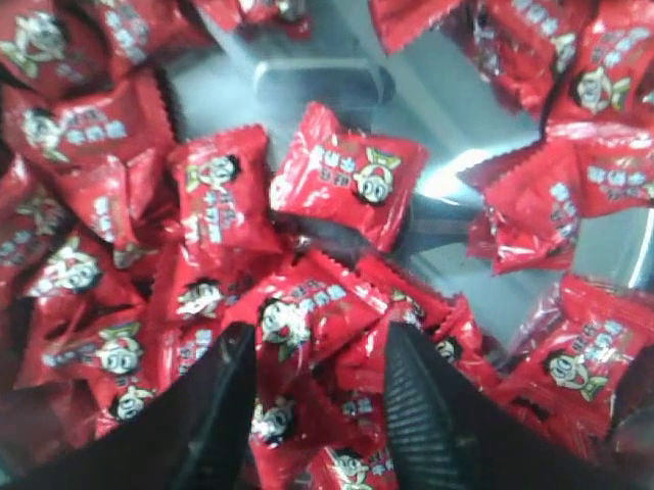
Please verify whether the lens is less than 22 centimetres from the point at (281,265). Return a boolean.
true
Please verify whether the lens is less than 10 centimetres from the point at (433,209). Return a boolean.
false
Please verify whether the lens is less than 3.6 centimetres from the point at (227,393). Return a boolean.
false
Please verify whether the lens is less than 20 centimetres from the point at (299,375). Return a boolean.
true
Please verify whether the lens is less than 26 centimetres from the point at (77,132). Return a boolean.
true
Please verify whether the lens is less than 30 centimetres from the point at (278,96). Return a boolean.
true
